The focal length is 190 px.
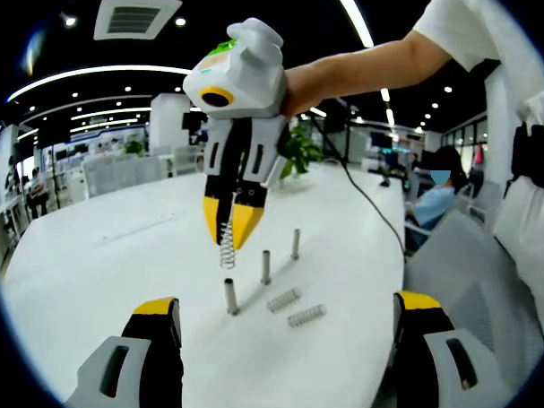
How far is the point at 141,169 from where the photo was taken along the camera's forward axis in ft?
3.02

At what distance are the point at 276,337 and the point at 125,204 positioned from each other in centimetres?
72.6

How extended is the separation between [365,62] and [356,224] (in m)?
0.44

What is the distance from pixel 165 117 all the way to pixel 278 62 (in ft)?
19.07

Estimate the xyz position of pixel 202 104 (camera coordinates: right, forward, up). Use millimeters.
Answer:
(-61, 139, 85)

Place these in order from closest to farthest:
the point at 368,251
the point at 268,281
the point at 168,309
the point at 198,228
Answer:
1. the point at 168,309
2. the point at 268,281
3. the point at 368,251
4. the point at 198,228

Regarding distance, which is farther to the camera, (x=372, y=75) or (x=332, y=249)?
(x=332, y=249)

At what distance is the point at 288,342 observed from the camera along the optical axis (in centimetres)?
17.9

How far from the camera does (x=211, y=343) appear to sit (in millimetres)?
168

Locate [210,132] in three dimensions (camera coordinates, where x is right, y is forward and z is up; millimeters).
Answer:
(-64, 179, 74)

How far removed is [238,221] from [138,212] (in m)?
0.54

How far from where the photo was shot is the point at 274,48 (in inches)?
4.21

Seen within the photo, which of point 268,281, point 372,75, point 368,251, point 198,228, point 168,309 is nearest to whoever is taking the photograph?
point 168,309

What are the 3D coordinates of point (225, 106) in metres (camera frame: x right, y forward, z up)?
(-0.039, 0.139, 0.080)

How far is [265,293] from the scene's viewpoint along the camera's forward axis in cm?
25.9

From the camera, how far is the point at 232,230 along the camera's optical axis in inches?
6.88

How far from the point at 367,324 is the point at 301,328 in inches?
3.61

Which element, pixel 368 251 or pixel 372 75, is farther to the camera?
pixel 368 251

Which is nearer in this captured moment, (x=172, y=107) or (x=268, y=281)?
(x=268, y=281)

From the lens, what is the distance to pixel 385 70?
16.3 centimetres

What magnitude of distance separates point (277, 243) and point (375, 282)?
21.8 centimetres

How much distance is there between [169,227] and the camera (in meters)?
0.44

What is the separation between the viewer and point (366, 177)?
1.35 m
